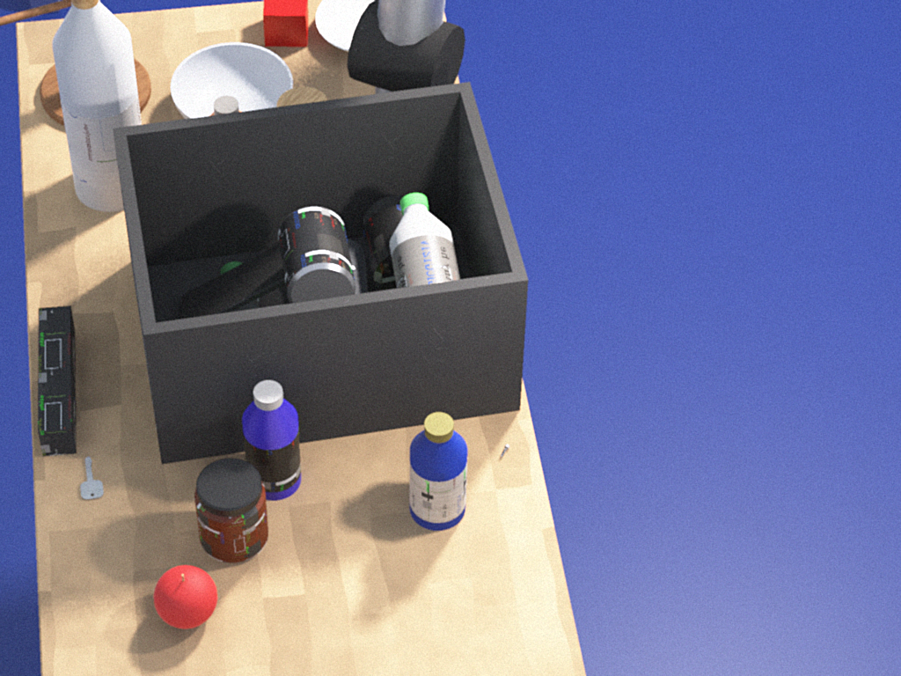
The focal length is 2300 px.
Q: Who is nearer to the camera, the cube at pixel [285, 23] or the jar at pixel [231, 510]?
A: the jar
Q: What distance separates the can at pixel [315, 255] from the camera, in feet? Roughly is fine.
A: roughly 8 ft
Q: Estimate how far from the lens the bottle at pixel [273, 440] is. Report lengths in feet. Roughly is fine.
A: roughly 8 ft
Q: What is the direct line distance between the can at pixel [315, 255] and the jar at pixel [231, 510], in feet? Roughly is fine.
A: roughly 1 ft
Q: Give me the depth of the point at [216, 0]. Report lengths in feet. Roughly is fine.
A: roughly 14 ft
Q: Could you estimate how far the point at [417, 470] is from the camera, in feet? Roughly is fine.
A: roughly 8 ft
